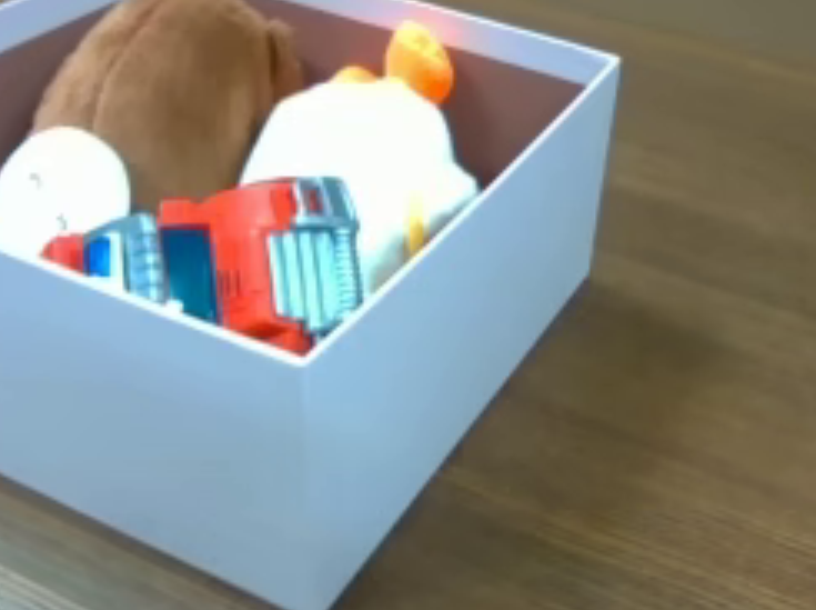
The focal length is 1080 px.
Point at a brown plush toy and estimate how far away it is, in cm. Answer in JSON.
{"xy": [178, 75], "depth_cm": 34.7}
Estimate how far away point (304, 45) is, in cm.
42.0
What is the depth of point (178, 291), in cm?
26.4
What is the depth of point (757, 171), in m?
0.503
